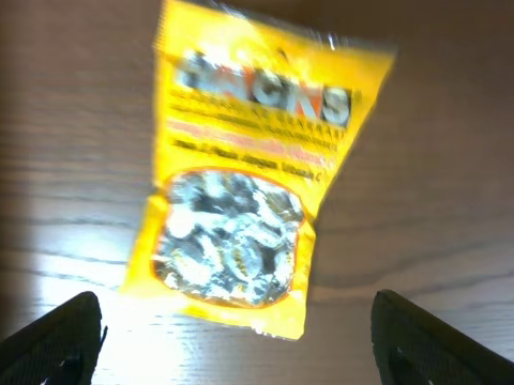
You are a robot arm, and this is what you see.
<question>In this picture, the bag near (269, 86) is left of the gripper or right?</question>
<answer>right</answer>
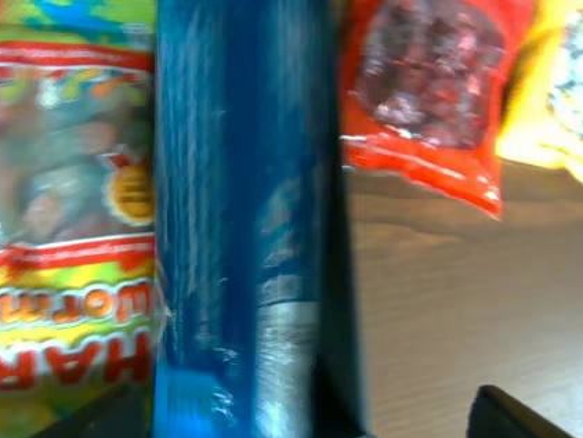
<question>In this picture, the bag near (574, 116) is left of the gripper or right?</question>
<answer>right</answer>
